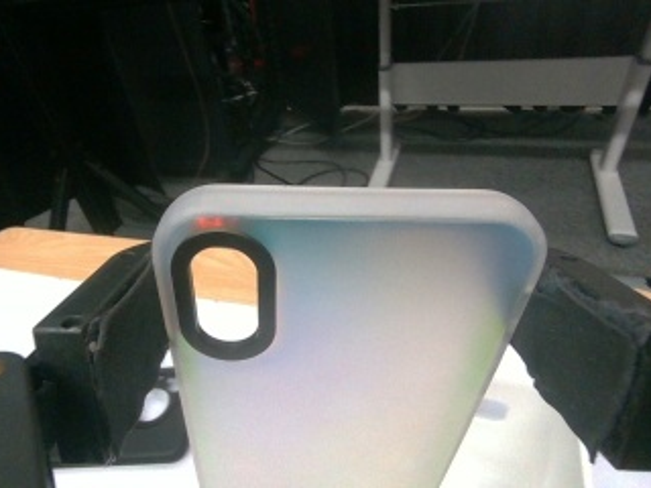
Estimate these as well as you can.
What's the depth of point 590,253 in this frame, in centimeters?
Maybe 134.1cm.
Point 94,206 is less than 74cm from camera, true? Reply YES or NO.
NO
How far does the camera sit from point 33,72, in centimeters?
Roughly 121.6cm from the viewpoint.
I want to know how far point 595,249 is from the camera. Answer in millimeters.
Around 1350mm.
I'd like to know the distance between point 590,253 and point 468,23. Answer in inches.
35.5in
